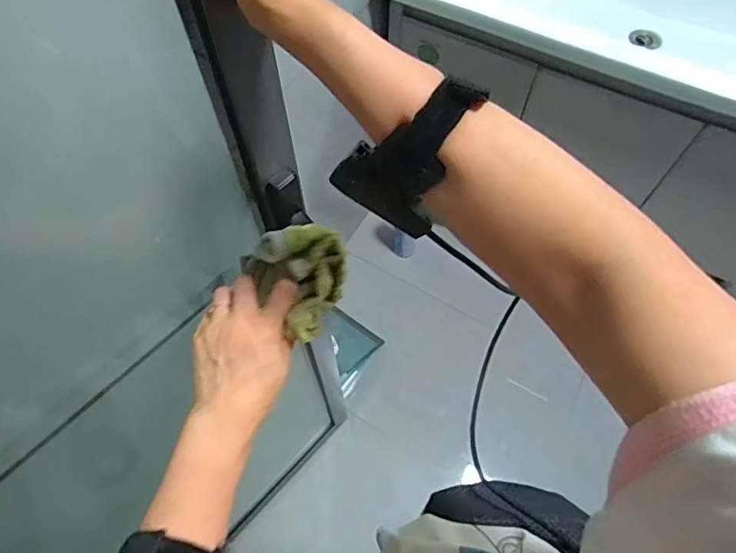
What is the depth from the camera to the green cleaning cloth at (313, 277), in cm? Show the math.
Opposite edges: (296, 224), (295, 343)
Physical size across the view ≈ 9.9 cm
Size in the image = √((296 − 295)² + (343 − 224)²) = 119 px
Focal length ≈ 510 px
Distance = focal length × physical size / size in the image = 510 × 9.9 / 119 = 42.4 cm
